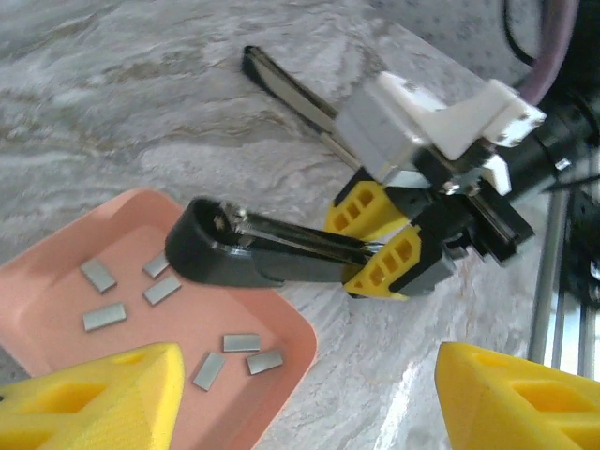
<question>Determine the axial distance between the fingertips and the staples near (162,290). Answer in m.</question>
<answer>0.157 metres</answer>
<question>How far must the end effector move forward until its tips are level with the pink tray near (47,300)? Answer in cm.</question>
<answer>13.3 centimetres</answer>
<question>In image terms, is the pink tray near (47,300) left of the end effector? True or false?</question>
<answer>true</answer>
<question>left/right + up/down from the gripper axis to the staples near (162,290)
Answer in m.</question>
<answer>left by 0.109 metres, down by 0.090 metres</answer>
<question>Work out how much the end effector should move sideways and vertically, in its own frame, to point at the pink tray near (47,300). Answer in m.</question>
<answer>left by 0.180 metres, down by 0.083 metres</answer>
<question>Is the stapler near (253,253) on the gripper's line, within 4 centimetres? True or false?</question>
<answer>true</answer>
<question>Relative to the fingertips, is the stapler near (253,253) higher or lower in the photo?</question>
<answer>higher</answer>
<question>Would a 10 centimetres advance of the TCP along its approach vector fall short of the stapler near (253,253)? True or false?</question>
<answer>false</answer>
